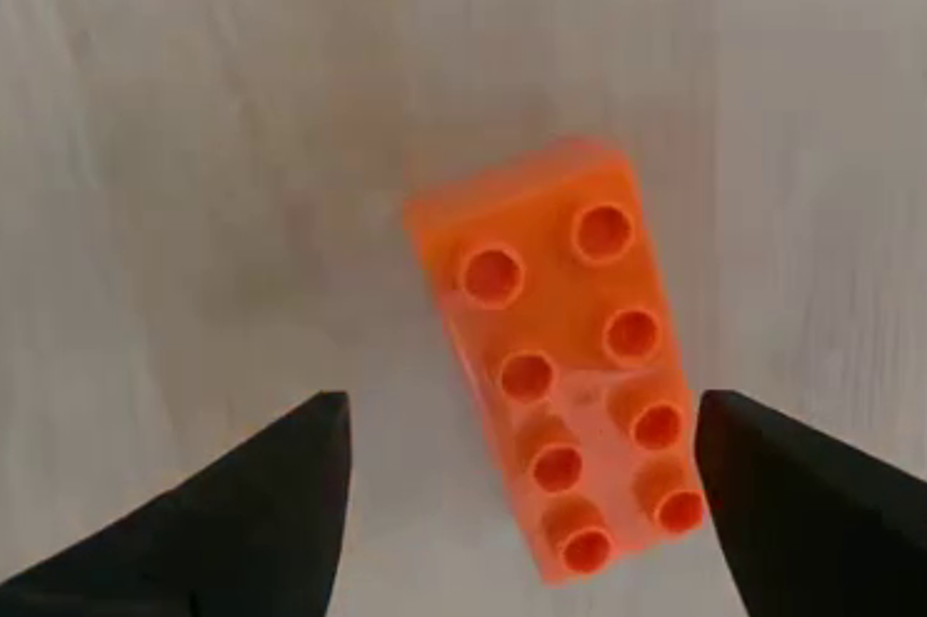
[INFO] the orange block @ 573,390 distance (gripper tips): 0.4 inches
